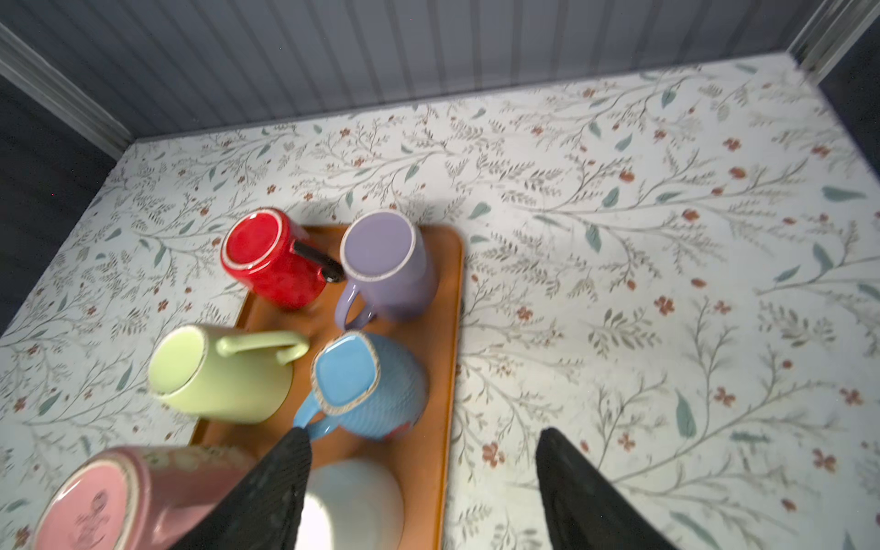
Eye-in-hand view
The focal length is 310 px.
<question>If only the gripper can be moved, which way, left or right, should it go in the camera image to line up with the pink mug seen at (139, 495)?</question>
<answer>left</answer>
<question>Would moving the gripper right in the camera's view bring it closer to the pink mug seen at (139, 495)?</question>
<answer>no</answer>
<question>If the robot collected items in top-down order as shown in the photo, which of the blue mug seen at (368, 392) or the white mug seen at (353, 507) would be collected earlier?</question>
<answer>the blue mug</answer>
